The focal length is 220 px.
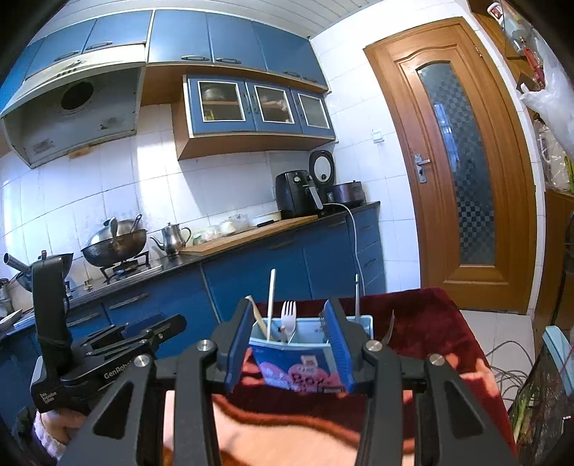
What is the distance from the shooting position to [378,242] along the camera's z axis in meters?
1.480

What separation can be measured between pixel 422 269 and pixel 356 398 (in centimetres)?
132.7

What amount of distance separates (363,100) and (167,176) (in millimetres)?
1398

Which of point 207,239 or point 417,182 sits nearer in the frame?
point 207,239

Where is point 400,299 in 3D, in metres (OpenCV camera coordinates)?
(0.291, 0.131, 0.504)

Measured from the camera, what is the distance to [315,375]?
28.4 centimetres

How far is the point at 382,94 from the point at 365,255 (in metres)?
1.125

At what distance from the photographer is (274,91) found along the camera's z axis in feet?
3.769

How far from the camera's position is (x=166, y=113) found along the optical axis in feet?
3.348

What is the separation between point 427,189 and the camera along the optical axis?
1.127m

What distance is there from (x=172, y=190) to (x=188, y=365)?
4.125 ft

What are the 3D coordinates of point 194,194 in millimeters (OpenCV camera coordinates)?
(-546, -319, 1184)

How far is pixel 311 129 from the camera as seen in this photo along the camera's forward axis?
4.416 feet

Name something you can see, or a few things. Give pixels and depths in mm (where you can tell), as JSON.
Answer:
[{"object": "pink cuff", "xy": [45, 438]}, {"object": "straw", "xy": [271, 304], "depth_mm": 373}, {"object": "fork", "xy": [289, 317], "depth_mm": 350}, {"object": "caddy", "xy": [297, 366], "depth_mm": 287}]

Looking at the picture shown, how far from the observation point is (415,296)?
0.491 metres

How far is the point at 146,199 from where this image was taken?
100.5 cm

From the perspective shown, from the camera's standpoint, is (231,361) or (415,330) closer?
(231,361)

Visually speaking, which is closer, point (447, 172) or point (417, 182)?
point (447, 172)
